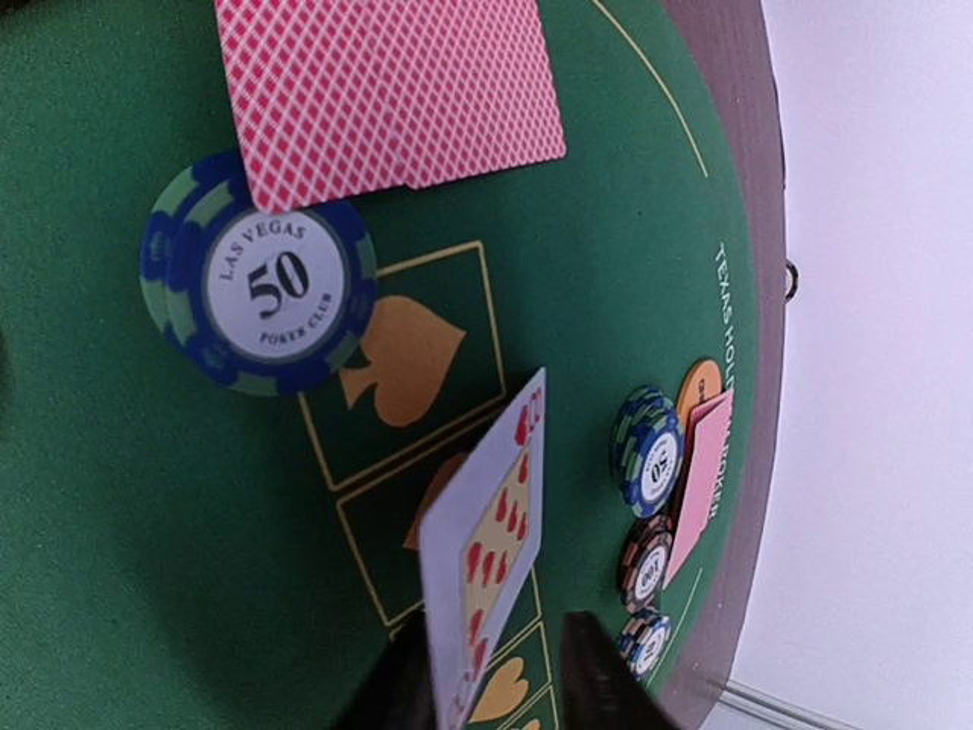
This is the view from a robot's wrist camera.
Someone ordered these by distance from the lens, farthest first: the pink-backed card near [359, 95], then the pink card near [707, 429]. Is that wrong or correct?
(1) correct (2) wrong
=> 2
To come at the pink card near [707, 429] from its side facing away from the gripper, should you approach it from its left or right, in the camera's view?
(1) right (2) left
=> 1
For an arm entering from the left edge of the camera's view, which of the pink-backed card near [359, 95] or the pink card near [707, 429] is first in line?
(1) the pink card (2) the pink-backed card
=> 2
